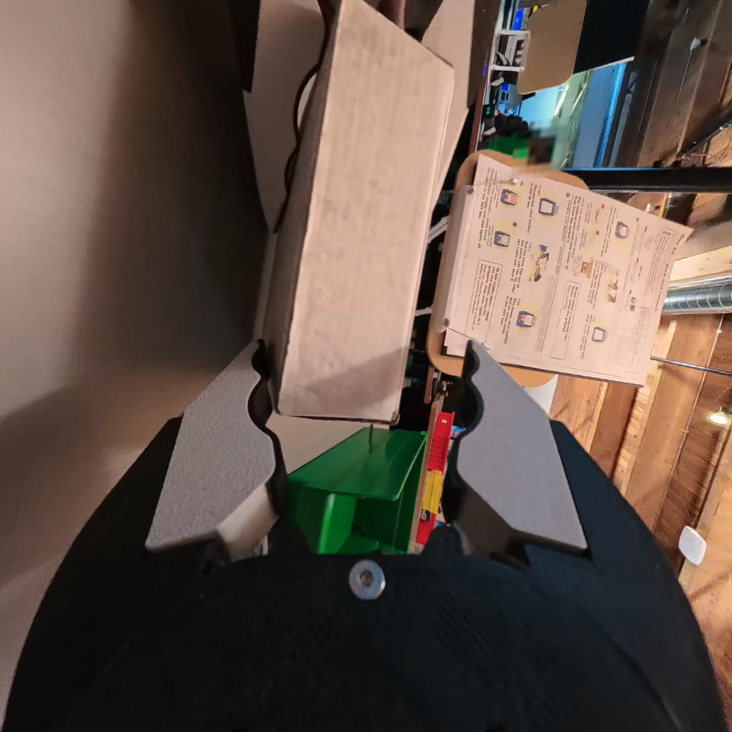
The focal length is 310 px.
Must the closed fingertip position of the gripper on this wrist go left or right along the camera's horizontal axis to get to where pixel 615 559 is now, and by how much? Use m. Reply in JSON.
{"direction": "right", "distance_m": 0.045}

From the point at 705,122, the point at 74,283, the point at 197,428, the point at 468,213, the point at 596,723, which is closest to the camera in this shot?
the point at 596,723

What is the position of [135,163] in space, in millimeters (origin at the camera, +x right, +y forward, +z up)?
(-90, 120, 79)

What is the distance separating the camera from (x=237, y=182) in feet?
0.557

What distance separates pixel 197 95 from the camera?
140 millimetres

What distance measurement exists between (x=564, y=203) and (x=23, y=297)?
0.621 meters

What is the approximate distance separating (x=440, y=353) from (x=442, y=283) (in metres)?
0.105

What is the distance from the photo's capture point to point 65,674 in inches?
1.69

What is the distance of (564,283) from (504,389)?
50.9 centimetres

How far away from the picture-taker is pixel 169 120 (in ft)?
0.425

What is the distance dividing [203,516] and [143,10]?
0.178m

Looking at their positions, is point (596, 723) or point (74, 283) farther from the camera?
point (74, 283)

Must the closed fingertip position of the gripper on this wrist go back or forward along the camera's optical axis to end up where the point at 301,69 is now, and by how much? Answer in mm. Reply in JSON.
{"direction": "back", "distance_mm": 26}

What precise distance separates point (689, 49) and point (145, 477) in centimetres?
811.5

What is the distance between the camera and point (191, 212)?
0.480ft

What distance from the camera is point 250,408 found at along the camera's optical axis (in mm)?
91

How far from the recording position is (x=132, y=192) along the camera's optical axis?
121mm

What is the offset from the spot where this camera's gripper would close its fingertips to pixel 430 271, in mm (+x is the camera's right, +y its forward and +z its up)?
(395, 1736, 566)

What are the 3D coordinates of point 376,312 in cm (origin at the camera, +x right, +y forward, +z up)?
(0.4, 11.9, 2.1)

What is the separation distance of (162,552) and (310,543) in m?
0.220

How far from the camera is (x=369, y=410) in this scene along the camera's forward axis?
124 mm

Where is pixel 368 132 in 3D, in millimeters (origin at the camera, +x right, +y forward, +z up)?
(1, 112, 85)

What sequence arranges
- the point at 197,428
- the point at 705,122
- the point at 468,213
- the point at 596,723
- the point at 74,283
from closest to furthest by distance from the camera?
the point at 596,723 → the point at 197,428 → the point at 74,283 → the point at 468,213 → the point at 705,122

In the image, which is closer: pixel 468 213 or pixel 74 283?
pixel 74 283

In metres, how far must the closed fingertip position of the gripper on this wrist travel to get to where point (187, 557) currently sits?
0.113

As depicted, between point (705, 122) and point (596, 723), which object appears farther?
point (705, 122)

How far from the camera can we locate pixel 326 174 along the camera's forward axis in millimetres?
108
